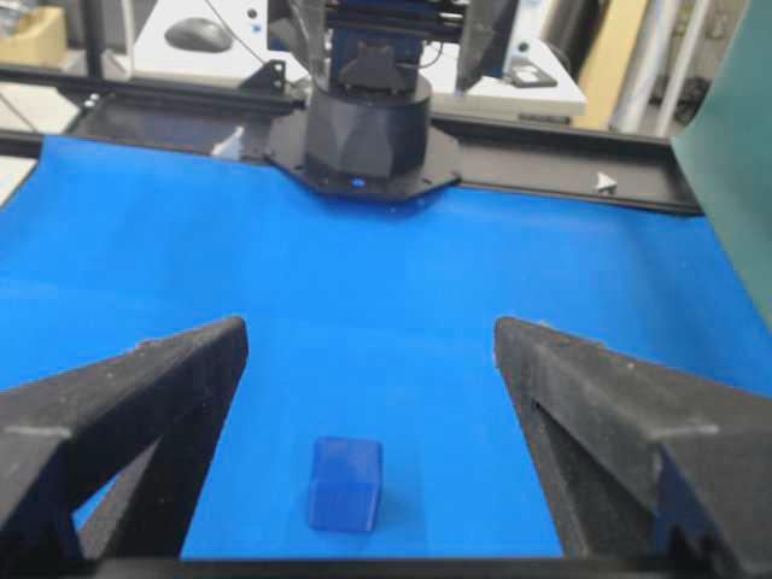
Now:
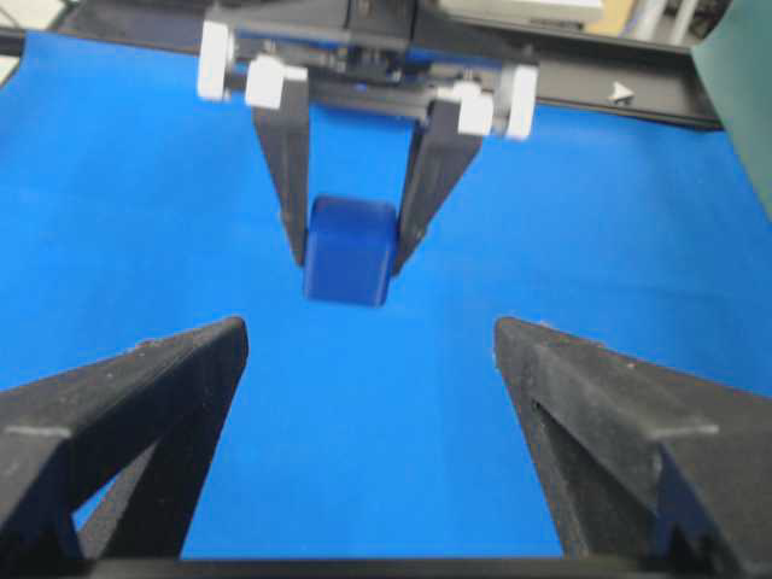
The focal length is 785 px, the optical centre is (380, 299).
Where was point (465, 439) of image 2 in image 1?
[464, 513]
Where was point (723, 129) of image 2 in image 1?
[704, 215]
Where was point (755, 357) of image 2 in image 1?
hidden
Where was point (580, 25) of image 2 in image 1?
[567, 119]
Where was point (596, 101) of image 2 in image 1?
[580, 191]
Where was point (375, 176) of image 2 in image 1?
[373, 264]
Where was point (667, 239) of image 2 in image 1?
[653, 318]
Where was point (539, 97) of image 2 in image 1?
[526, 187]
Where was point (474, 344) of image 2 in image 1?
[471, 421]
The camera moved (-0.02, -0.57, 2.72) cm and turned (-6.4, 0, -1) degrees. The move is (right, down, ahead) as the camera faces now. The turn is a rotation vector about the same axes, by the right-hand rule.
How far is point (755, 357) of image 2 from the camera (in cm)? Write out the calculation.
In image 1: hidden, so can't triangulate
Depth by eye ≈ 55.1 cm
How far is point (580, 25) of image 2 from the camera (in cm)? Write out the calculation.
In image 1: (567, 119)
Lens distortion: small
Without the rotation = (567, 119) rotated by (6.4, 0, 1) degrees = (577, 27)
Parallax in x = 577 - 580 = -3 px, too small to triangulate
Depth by eye ≈ 111.6 cm
